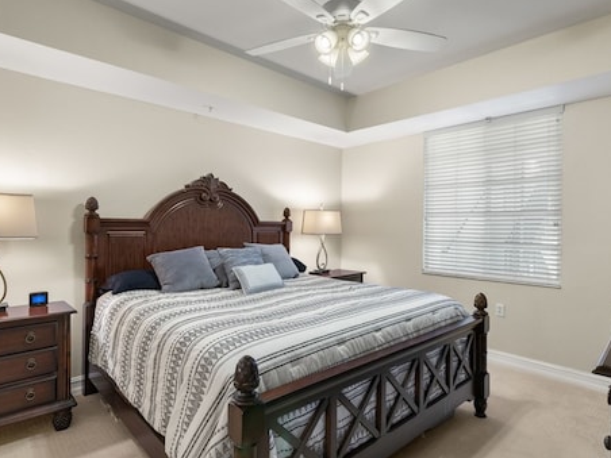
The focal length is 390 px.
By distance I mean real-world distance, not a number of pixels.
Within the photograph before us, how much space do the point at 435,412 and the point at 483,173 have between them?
249 centimetres

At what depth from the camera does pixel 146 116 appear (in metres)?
3.42

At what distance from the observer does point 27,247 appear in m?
2.83

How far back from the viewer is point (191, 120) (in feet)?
12.2

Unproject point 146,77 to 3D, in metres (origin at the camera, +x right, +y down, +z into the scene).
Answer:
(-1.18, -1.13, 2.90)

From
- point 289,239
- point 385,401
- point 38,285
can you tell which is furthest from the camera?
point 289,239

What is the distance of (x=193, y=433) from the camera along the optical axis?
61.9 inches

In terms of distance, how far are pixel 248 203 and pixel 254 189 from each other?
0.21m

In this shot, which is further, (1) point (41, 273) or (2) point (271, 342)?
(1) point (41, 273)

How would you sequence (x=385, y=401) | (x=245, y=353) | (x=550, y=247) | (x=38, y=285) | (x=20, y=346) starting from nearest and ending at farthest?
1. (x=245, y=353)
2. (x=385, y=401)
3. (x=20, y=346)
4. (x=38, y=285)
5. (x=550, y=247)

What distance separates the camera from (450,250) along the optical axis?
4137mm

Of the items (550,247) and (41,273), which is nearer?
(41,273)

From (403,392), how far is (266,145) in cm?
308

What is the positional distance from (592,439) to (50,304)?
11.9 ft

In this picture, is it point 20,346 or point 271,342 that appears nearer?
point 271,342

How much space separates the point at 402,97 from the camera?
154 inches

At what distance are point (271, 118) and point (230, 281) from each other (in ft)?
5.64

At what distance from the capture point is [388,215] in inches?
183

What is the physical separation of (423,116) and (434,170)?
27.9 inches

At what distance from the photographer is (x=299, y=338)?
1.82m

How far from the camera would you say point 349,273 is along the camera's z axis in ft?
14.6

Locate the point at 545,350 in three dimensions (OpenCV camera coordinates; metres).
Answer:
(2.13, 1.08, 3.46)

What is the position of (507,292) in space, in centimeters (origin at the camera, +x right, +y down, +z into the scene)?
(193, 61, 371)
